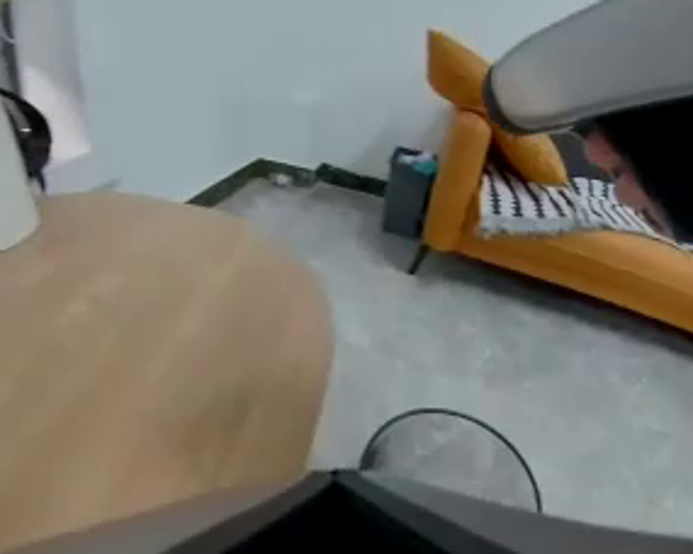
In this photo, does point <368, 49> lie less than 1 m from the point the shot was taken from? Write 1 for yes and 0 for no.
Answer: 0
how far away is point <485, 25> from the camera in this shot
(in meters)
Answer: 1.242
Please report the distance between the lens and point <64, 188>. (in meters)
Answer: 0.687
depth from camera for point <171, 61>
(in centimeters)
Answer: 88.2
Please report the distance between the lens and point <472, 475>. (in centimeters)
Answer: 66.3
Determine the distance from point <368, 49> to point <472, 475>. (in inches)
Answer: 60.1
